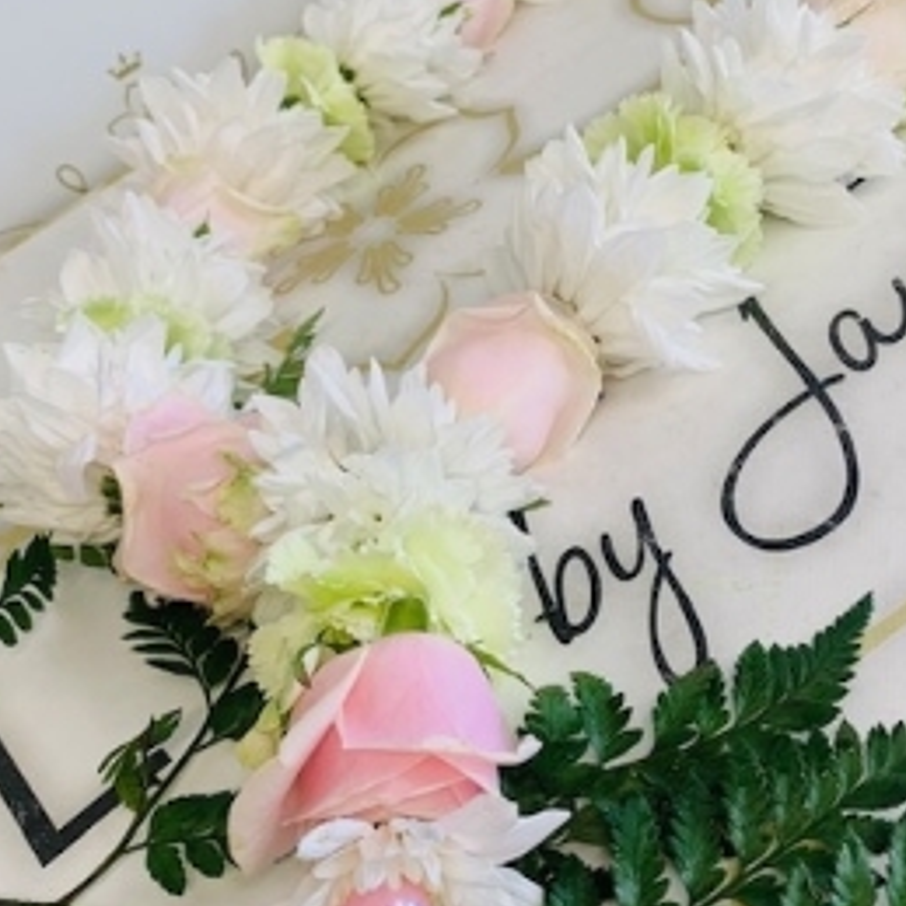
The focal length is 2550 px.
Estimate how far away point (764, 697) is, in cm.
49.5
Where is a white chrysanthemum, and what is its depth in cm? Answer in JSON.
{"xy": [425, 869], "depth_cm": 46.9}
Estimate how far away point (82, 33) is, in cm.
73.9
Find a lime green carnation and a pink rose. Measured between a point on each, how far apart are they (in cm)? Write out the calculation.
Lime green carnation: at (404, 582), depth ≈ 50.3 cm
Pink rose: at (376, 746), depth ≈ 48.0 cm
Offset in the image plane ≈ 2.9 cm
Depth offset = 50.3 − 48.0 = 2.3 cm
Total distance = √(offset in the image plane² + depth offset²) = √(2.9² + 2.3²) = 3.7 cm
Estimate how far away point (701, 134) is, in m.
0.61
